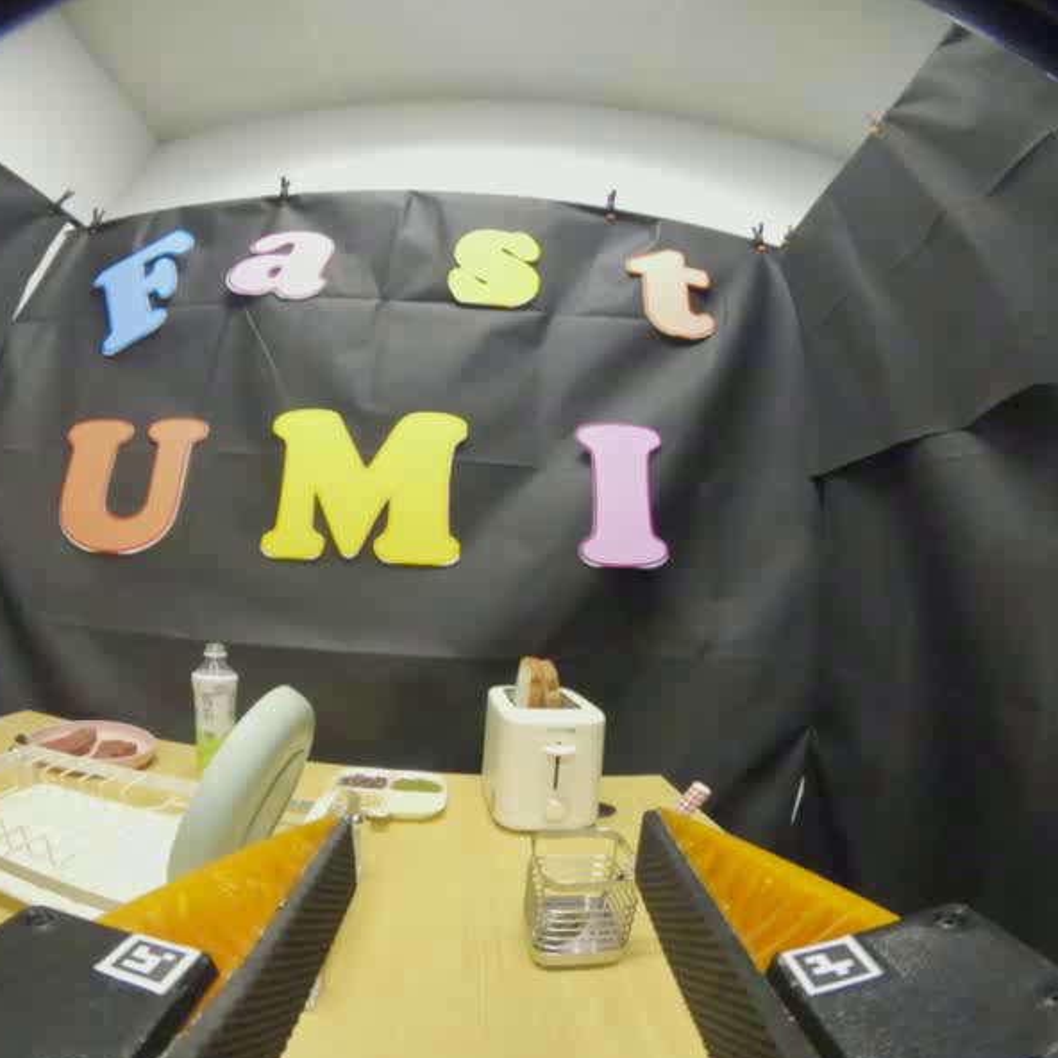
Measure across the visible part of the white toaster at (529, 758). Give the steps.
Actual span ≈ 13.5 cm
Edges: (483, 755), (600, 764)
Span in the image = sqrt((600 - 483)^2 + (764 - 755)^2) = 117 px
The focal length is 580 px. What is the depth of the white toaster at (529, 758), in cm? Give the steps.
Distance from the camera = focal length * actual span / span in the image = 580 * 13.5 / 117 = 66.9 cm
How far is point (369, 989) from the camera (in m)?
0.276
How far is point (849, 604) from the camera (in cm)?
92.0
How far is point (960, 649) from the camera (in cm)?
63.7
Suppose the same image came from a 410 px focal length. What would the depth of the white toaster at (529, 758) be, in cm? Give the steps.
Distance from the camera = focal length * actual span / span in the image = 410 * 13.5 / 117 = 47.3 cm
